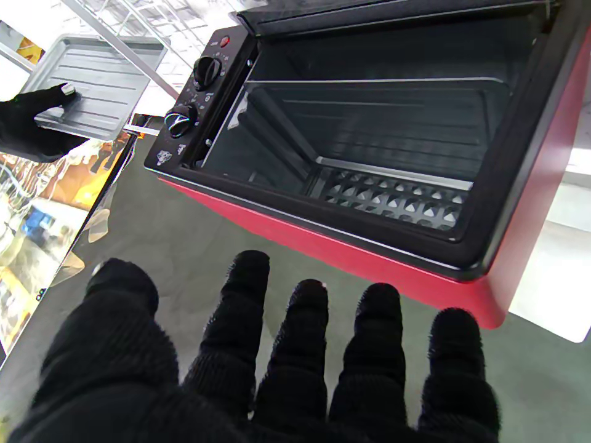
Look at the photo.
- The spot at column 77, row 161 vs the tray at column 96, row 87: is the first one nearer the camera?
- no
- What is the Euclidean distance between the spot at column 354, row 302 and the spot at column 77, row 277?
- 29.8 inches
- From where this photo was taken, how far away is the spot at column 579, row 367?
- 17.2 inches
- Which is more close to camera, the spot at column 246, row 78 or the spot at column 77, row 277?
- the spot at column 246, row 78
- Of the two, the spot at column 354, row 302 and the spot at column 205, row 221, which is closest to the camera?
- the spot at column 354, row 302
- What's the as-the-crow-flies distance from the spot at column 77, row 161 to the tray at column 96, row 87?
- 60.6 inches
